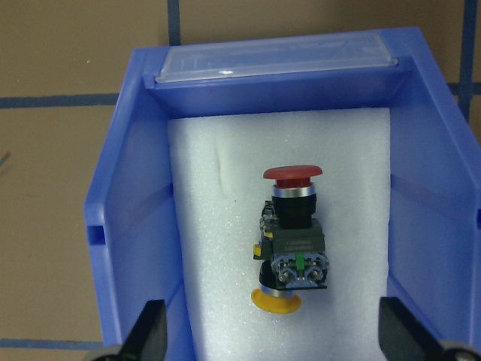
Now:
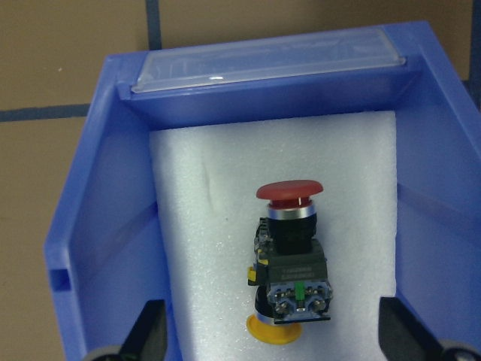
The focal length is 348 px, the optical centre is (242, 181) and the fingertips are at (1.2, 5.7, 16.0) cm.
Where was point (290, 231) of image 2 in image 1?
[292, 207]
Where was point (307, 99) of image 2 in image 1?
[310, 94]
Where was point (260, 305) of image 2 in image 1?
[264, 278]
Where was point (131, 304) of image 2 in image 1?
[149, 271]
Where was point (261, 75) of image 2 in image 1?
[269, 70]
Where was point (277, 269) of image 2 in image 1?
[281, 241]
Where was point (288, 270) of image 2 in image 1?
[290, 242]
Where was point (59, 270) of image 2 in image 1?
[96, 226]
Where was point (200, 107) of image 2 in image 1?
[214, 98]
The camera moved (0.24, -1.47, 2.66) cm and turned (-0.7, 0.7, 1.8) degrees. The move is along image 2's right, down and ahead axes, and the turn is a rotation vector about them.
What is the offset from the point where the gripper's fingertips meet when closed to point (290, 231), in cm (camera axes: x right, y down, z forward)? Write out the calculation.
In image 1: (292, 207)
Lens distortion: small
Without the rotation = (292, 207) rotated by (0.7, -0.7, -1.8) degrees = (288, 201)
Parallax in y = 201 - 231 = -30 px
Pixels from centre = 201 - 181 = 20 px
Depth = (focal length × move down - pixels from centre × move ahead) / parallax = (348 × (-1.47) - 20 × 2.66) / (-30) = (-511.56 - 53.2) / (-30) = -564.76 / (-30) = 18.8 cm
Right of the camera = (x - centre x) × depth / focal length = (290 - 242) × 18.8 / 348 = 2.6 cm
Down from the camera = (y - centre y) × depth / focal length = (231 - 181) × 18.8 / 348 = 2.7 cm
From the fingertips = (right, down, depth) - fingertips = (2.6, 2.7, 18.8) - (1.2, 5.7, 16.0) = (1.4, -3.0, 2.8) cm
Would the fingertips close on that exact spot? no
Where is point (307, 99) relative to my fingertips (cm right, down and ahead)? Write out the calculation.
In image 1: (310, 94)
Lens distortion: small, but the point shifts too little to triangulate reliably
Estimated depth ≈ 21.9 cm
Right of the camera = (x - centre x) × depth / focal length = (307 - 242) × 21.9 / 348 = 4.1 cm
Down from the camera = (y - centre y) × depth / focal length = (99 - 181) × 21.9 / 348 = -5.2 cm
From the fingertips = (right, down, depth) - fingertips = (4.1, -5.2, 21.9) - (1.2, 5.7, 16.0) = (2.9, -10.9, 5.9) cm
Would the fingertips close on that exact spot? no
